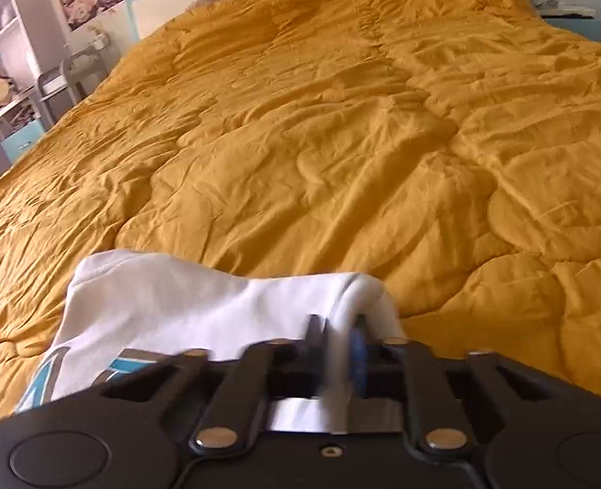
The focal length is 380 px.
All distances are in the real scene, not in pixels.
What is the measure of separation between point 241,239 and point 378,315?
0.180 m

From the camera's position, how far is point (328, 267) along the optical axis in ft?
0.811

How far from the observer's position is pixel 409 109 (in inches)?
15.42

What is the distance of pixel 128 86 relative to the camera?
1198 millimetres

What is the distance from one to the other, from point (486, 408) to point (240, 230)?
0.268 meters

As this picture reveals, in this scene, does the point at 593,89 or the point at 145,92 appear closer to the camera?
the point at 593,89

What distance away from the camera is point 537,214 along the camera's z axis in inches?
8.35

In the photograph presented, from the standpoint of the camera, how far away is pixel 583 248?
0.181 metres

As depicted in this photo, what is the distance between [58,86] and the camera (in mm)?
1424

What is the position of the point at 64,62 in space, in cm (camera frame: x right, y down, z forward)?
(-107.3, -78.9, 135.8)

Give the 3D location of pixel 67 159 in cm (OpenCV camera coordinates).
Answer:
(-56.6, -19.8, 79.9)

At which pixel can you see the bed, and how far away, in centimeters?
[330, 107], 45.0 centimeters

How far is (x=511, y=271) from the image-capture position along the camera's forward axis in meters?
0.188

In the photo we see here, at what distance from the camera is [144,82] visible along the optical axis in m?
1.190

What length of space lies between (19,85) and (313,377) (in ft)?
7.699

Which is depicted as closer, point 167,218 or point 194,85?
point 167,218

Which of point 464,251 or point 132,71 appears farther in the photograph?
point 132,71

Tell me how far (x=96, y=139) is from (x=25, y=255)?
1.787ft
